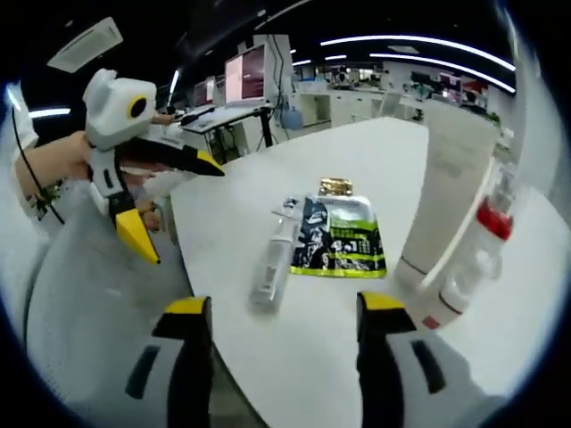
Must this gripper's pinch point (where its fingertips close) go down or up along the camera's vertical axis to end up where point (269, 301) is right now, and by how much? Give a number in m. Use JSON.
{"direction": "down", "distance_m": 0.027}

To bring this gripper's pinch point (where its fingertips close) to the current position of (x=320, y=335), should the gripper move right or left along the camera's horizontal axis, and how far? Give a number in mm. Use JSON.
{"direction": "right", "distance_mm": 24}

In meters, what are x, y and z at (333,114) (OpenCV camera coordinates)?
(0.779, -1.556, 2.595)

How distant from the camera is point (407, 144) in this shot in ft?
1.639

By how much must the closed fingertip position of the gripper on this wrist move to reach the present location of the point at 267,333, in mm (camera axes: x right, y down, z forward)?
(-28, 65, 30)

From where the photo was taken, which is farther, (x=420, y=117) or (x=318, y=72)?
(x=318, y=72)

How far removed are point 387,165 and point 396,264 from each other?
0.290m

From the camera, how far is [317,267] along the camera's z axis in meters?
0.214

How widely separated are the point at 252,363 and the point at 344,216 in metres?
0.231

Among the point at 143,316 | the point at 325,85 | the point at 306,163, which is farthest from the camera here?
the point at 325,85

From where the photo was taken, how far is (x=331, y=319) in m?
0.161

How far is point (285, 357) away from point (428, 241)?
16.9 cm

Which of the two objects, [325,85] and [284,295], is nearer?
[284,295]

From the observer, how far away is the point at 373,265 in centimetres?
20.0

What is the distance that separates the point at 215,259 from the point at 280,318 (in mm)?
126

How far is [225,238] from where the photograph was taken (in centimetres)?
27.7

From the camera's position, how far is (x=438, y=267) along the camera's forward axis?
17.2 cm

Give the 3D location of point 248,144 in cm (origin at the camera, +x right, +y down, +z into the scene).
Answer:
(-38.8, -74.7, 193.4)

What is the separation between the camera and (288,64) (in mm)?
3428

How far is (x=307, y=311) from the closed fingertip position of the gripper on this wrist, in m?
0.066

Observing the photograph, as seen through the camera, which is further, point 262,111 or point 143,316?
point 262,111

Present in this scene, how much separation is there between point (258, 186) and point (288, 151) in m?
0.203

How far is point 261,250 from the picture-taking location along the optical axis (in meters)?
0.250

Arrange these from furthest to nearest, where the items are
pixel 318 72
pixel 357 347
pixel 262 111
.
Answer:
pixel 318 72
pixel 262 111
pixel 357 347

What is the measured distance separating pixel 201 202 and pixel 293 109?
3619 mm

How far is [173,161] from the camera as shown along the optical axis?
0.197m

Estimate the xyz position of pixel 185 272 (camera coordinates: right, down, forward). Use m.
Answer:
(-0.149, 0.090, 0.245)
